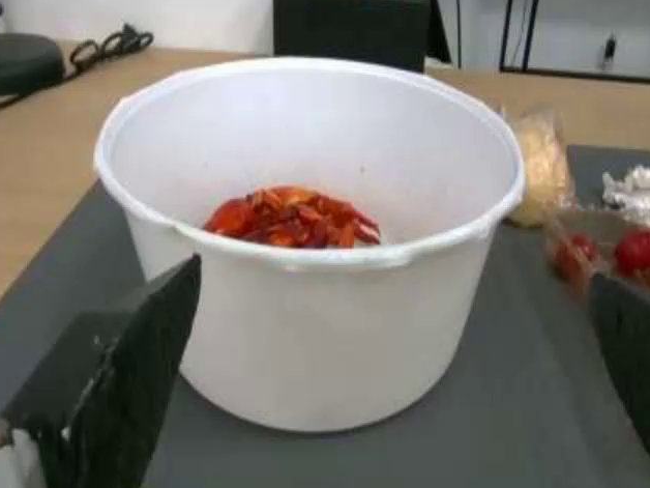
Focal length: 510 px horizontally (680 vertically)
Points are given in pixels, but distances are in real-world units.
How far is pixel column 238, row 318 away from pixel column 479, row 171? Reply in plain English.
About 6.5 in, straight-line.
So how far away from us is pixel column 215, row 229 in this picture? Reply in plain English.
13.2 in or so.
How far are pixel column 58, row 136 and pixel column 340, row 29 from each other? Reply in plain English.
Looks like 13.3 in.
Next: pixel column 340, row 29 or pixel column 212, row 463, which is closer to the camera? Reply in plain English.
Pixel column 212, row 463.
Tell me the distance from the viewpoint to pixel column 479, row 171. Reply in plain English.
I'd say 11.9 in.
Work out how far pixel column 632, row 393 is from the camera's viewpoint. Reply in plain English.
4.0 in or so.
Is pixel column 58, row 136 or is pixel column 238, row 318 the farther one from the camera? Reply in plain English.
The more distant is pixel column 58, row 136.
